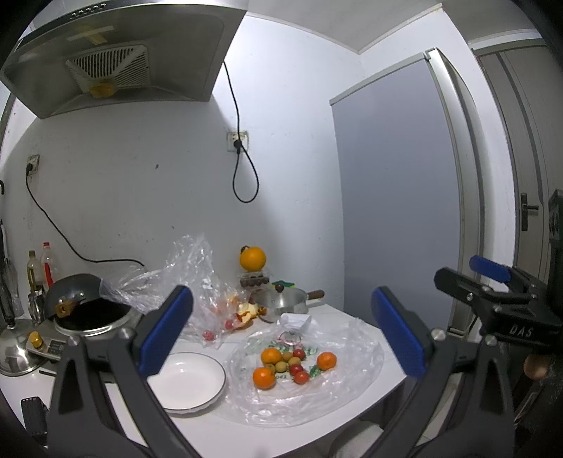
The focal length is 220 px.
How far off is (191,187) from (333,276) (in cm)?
79.8

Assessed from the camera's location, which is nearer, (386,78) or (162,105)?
(386,78)

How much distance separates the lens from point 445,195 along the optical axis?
1.481 ft

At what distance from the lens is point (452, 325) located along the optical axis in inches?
16.98

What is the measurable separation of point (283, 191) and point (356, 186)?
330 mm

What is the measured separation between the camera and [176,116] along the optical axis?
0.727 meters

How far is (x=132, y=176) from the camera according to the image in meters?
0.667

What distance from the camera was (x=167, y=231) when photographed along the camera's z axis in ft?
2.422

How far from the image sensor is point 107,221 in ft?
2.051

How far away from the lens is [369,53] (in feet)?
3.756

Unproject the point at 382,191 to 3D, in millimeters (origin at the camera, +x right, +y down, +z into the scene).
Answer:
(336, -117, 650)

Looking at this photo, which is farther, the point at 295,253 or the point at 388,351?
the point at 295,253

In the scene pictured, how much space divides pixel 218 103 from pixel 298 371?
3.234ft

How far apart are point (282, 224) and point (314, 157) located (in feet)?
1.227

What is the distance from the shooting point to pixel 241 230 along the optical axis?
2.837 ft

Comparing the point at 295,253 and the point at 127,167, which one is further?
the point at 295,253

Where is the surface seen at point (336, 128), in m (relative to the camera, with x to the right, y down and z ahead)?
(0.230, -0.401, 0.792)

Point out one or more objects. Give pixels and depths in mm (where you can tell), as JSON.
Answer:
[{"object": "steel saucepan", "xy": [285, 303], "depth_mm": 619}, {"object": "big orange", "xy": [252, 258], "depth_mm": 752}, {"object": "flat clear plastic bag", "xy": [338, 384]}, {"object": "empty white plate", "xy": [183, 384], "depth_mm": 309}, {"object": "wok", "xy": [88, 310]}, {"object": "crumpled plastic bag", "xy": [197, 282], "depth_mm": 537}]
